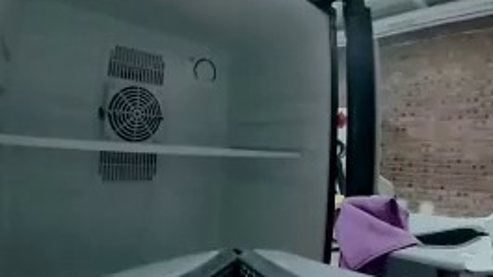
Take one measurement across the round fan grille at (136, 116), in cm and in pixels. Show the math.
True size ~ 8.1 cm
Edges: (114, 95), (154, 134)
Size in the image = sqrt((154 - 114)**2 + (134 - 95)**2) = 56 px
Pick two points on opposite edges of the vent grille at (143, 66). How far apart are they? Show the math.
True size ~ 7.9 cm
Edges: (111, 60), (162, 70)
Size in the image = sqrt((162 - 111)**2 + (70 - 60)**2) = 52 px
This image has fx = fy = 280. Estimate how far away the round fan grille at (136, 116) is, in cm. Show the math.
Distance = focal length * true size / size in the image = 280 * 8.1 / 56 = 40.5 cm
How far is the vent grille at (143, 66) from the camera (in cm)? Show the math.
Distance = focal length * true size / size in the image = 280 * 7.9 / 52 = 42.5 cm
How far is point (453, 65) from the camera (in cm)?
265.4
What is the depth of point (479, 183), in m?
2.344
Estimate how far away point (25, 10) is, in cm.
29.3
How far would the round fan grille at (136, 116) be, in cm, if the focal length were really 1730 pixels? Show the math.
Distance = focal length * true size / size in the image = 1730 * 8.1 / 56 = 250.2 cm
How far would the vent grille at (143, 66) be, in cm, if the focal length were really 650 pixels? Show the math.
Distance = focal length * true size / size in the image = 650 * 7.9 / 52 = 98.8 cm
